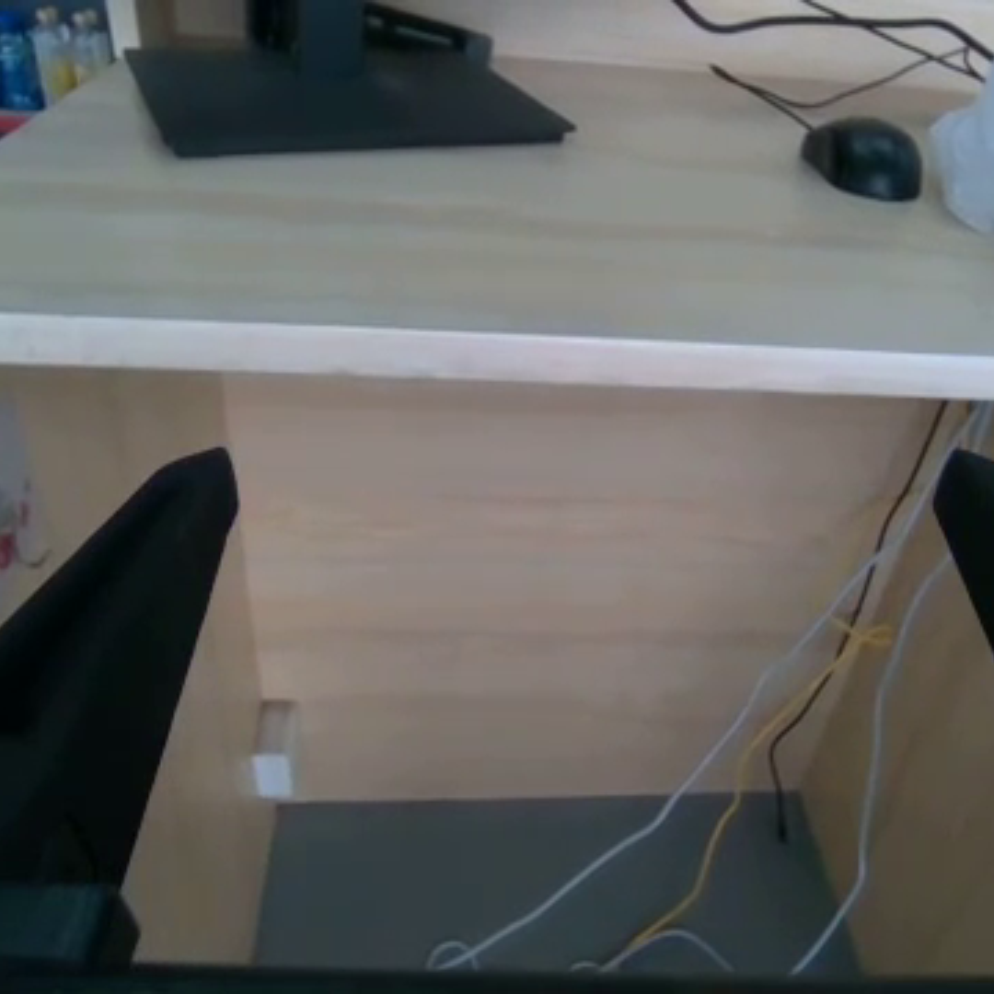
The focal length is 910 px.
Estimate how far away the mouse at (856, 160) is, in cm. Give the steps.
Physical size ≈ 6.1 cm
Edges: (807, 160), (920, 160)
Apparent size = 920 - 807 = 113 px
Depth = focal length × physical size / apparent size = 910 × 6.1 / 113 = 49.1 cm
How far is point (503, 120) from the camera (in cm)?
51.2
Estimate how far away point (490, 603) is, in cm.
102.3
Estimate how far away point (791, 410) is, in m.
0.890
